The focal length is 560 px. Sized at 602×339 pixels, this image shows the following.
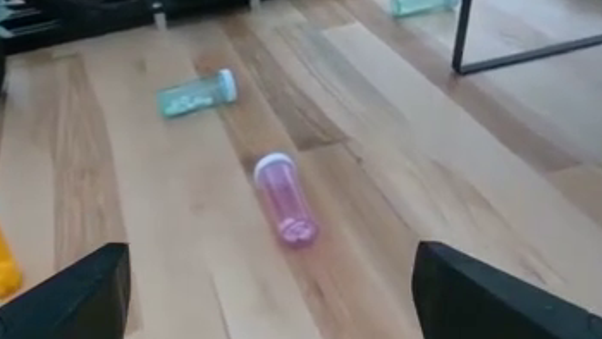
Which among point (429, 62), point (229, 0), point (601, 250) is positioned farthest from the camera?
point (229, 0)

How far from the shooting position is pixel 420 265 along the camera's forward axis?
0.360 ft

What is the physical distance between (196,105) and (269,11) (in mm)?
200

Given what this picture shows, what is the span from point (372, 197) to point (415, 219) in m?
0.03

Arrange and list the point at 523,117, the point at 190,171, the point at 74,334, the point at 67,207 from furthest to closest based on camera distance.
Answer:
the point at 523,117 → the point at 190,171 → the point at 67,207 → the point at 74,334

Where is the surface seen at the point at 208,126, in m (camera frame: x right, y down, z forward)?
(-0.073, -0.034, 0.436)

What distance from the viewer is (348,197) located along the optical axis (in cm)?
36.6

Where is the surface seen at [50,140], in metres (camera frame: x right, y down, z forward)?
(-0.204, -0.024, 0.432)

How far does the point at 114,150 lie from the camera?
1.362ft

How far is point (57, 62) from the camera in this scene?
0.54 metres

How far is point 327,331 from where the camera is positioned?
0.939 ft

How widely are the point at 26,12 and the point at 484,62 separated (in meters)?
0.47

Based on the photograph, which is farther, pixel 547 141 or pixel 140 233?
pixel 547 141

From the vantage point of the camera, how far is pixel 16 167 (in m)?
0.40

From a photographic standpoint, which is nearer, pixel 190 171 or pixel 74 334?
pixel 74 334

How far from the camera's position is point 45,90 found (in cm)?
49.8

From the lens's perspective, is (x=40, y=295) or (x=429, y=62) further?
(x=429, y=62)

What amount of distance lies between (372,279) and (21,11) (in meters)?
0.50

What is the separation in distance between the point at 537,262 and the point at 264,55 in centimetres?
30.6

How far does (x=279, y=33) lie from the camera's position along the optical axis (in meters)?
0.56

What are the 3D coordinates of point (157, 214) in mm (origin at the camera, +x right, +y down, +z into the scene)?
(-95, 29, 358)

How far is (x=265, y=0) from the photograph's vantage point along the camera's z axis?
0.64 m

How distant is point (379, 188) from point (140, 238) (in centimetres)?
15.6
